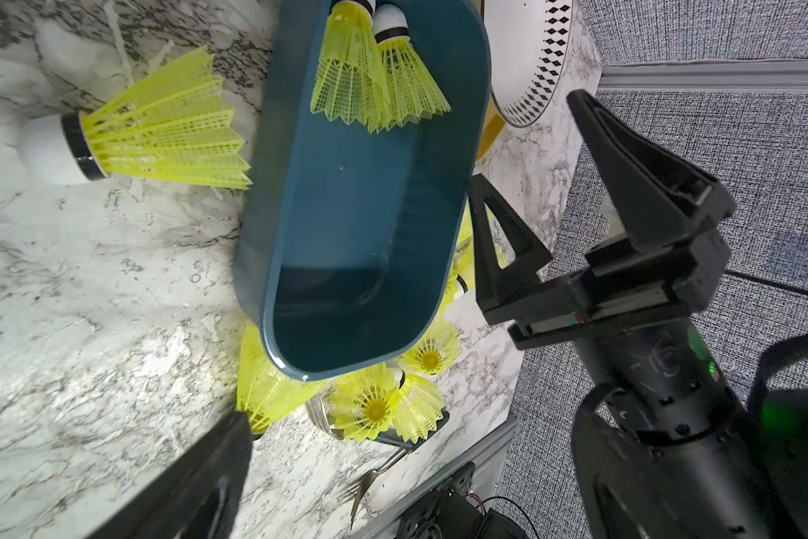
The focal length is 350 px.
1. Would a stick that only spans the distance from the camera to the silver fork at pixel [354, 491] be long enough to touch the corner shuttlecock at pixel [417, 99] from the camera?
Yes.
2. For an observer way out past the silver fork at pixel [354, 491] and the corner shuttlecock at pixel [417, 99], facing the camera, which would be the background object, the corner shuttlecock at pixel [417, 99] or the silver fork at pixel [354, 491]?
The corner shuttlecock.
